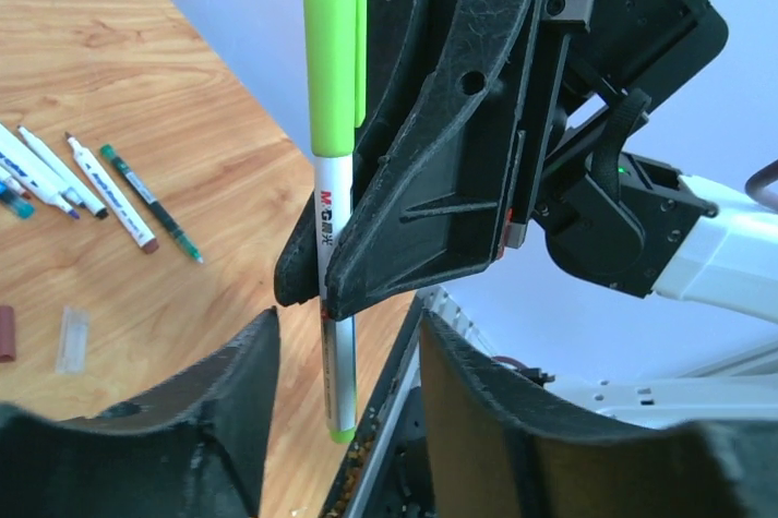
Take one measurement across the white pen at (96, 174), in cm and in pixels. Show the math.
Physical span ~ 11.1 cm
Edges: (65, 133), (154, 251)
Apparent span = sqrt((154 - 65)**2 + (251 - 133)**2) = 148 px
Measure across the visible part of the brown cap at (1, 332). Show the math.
Physical span ~ 3.2 cm
Edges: (1, 305), (1, 362)
Apparent span = 362 - 305 = 57 px
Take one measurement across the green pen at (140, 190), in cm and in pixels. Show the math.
Physical span ~ 12.0 cm
Edges: (103, 146), (202, 262)
Apparent span = sqrt((202 - 103)**2 + (262 - 146)**2) = 153 px
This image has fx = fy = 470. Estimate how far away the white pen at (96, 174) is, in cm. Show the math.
Depth = focal length * physical span / apparent span = 470 * 11.1 / 148 = 35.2 cm
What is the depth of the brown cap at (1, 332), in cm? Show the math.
Depth = focal length * physical span / apparent span = 470 * 3.2 / 57 = 26.4 cm
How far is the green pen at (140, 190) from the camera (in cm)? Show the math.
Depth = focal length * physical span / apparent span = 470 * 12.0 / 153 = 36.9 cm
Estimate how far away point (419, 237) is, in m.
0.151
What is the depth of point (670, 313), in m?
0.598
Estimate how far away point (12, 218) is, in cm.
29.9
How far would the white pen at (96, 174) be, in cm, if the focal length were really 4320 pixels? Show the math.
Depth = focal length * physical span / apparent span = 4320 * 11.1 / 148 = 324.0 cm
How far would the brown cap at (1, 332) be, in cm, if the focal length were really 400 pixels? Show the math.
Depth = focal length * physical span / apparent span = 400 * 3.2 / 57 = 22.5 cm
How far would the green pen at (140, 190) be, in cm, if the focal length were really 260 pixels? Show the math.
Depth = focal length * physical span / apparent span = 260 * 12.0 / 153 = 20.4 cm
